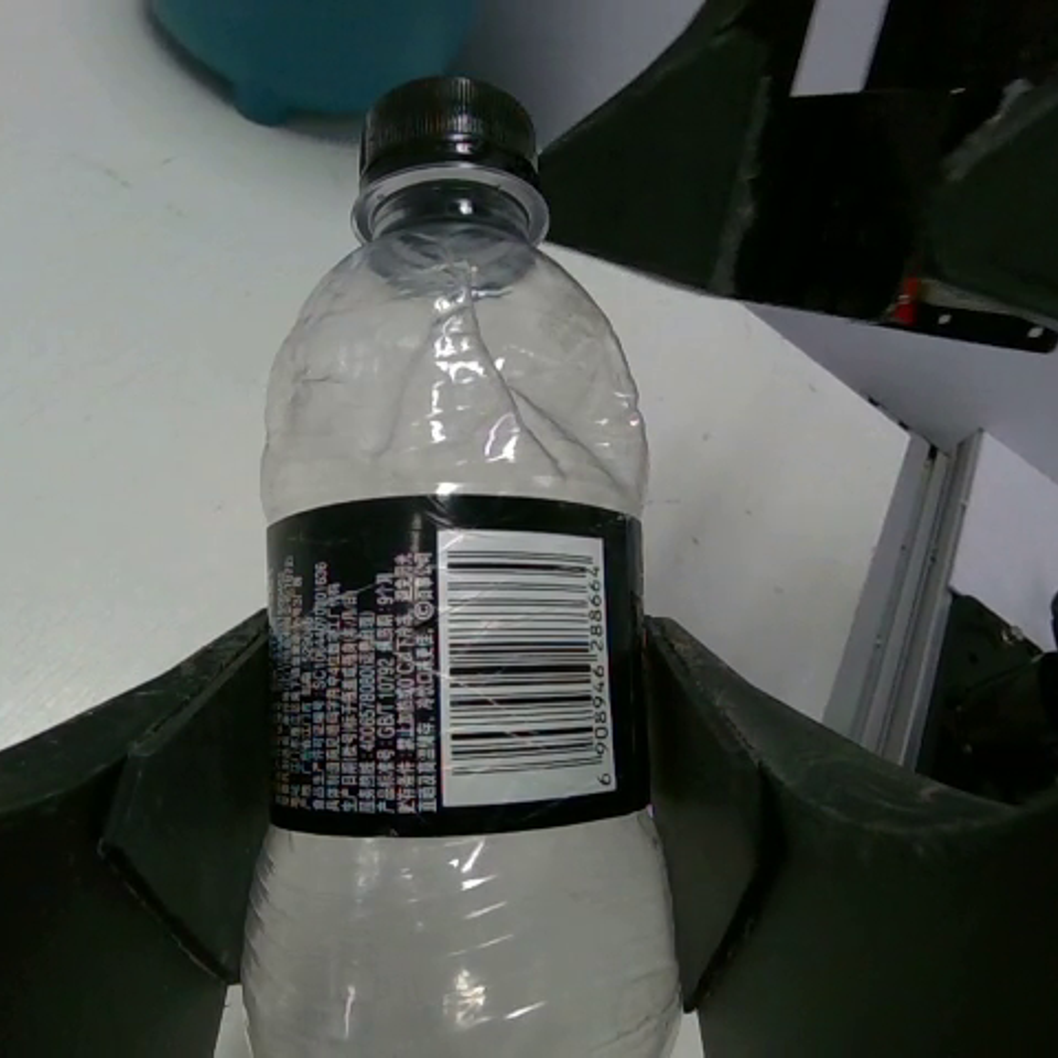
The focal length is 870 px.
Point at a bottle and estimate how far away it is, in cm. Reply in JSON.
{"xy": [459, 893], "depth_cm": 10.3}
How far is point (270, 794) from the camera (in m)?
0.130
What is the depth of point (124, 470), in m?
0.365
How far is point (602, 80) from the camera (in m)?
0.626
